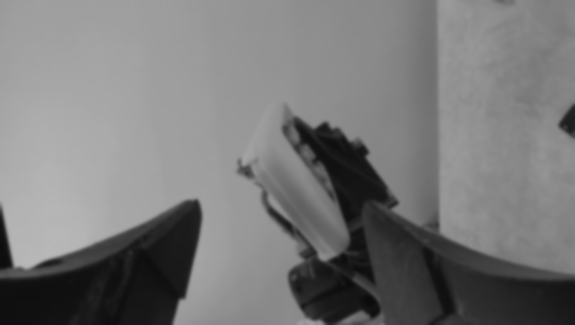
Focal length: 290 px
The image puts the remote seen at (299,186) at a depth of 102 mm.
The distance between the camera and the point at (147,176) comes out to 620 mm.
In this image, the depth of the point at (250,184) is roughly 640 mm.
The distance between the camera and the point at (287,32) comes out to 604 mm.
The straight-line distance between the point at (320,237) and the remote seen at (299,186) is 21 mm.
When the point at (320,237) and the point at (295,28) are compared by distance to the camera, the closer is the point at (320,237).
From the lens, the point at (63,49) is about 572 mm away.
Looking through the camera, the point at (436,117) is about 652 mm away.
